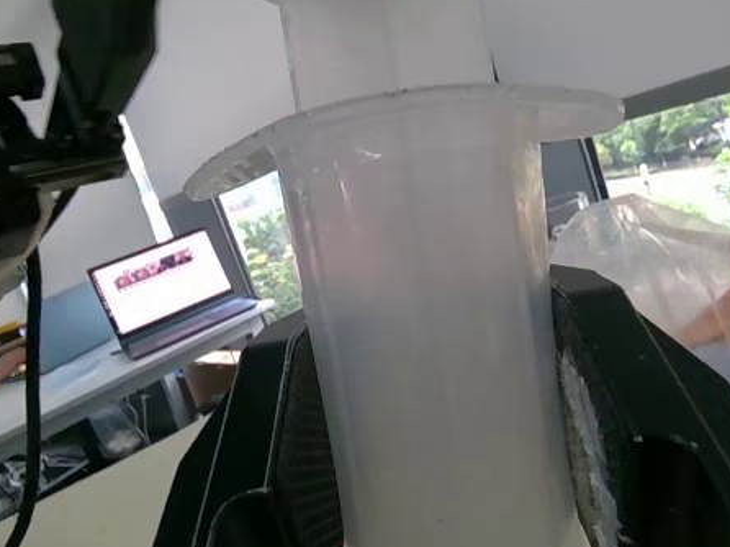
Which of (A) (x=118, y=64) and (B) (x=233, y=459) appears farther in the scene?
(A) (x=118, y=64)

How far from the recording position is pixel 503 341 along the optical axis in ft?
0.25

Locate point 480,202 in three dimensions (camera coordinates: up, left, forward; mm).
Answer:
(8, -13, 75)

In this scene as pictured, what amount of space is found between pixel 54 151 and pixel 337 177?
10.7 centimetres

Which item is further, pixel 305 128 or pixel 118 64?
pixel 118 64

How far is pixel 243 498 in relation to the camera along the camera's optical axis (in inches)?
2.37

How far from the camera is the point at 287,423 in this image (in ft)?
0.23

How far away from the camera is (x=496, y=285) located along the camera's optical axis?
0.08m

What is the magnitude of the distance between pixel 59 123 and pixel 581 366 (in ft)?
0.46

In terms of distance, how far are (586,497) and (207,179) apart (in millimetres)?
63

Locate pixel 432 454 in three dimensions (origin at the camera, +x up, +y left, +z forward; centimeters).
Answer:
(-2.2, -0.8, 7.8)

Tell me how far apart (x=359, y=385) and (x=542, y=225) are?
0.099ft

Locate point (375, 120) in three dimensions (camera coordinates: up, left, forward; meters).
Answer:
(0.017, -0.001, 0.072)

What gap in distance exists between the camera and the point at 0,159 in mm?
147

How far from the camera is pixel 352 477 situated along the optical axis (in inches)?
3.15

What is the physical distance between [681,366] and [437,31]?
0.159 feet

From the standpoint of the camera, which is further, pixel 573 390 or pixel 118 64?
pixel 118 64

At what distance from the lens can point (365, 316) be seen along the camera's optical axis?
7.6 centimetres

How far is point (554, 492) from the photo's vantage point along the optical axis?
0.269ft

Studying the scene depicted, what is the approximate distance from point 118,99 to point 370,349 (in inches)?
4.12

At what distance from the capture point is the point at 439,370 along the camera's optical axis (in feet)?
0.25
